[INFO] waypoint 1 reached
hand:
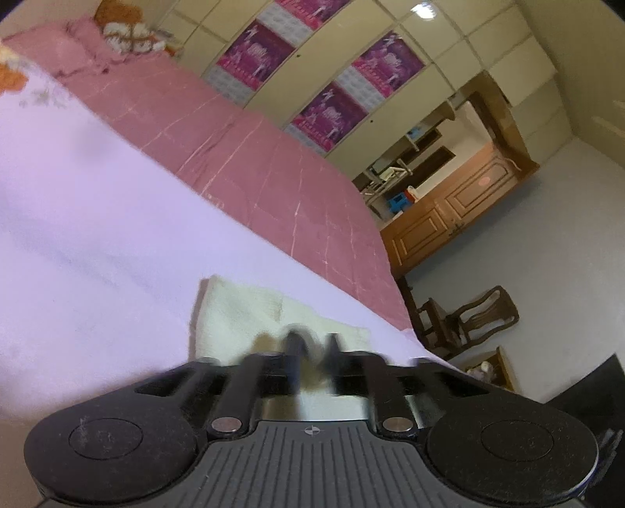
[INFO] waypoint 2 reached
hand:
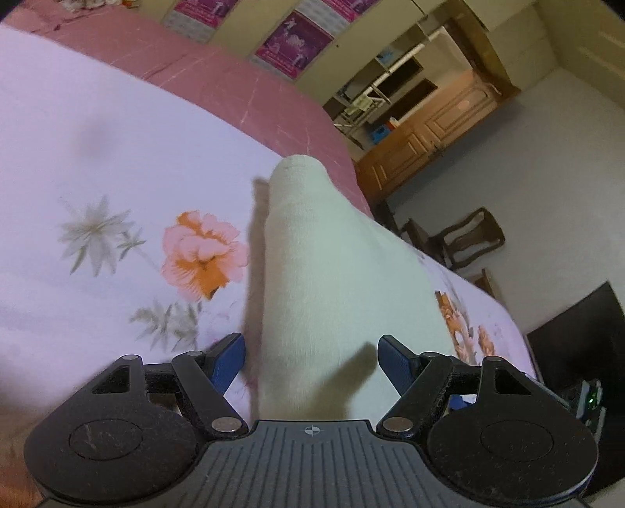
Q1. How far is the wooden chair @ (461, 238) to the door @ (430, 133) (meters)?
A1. 1.17

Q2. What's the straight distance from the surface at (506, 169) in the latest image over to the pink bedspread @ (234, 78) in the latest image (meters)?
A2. 2.27

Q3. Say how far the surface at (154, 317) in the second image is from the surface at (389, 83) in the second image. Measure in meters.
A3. 6.49

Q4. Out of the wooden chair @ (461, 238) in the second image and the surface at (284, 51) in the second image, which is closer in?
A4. surface at (284, 51) in the second image

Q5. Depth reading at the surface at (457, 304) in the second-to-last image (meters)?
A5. 2.62

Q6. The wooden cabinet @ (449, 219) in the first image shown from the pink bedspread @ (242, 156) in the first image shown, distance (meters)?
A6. 2.60

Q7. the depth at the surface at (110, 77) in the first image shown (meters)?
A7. 0.64

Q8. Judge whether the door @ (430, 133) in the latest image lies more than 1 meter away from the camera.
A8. yes

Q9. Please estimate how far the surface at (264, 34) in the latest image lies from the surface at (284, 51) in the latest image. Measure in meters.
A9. 0.21

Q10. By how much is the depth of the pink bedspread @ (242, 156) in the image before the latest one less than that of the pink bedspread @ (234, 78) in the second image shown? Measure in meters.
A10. 0.15

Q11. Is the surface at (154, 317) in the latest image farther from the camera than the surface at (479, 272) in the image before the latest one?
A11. no

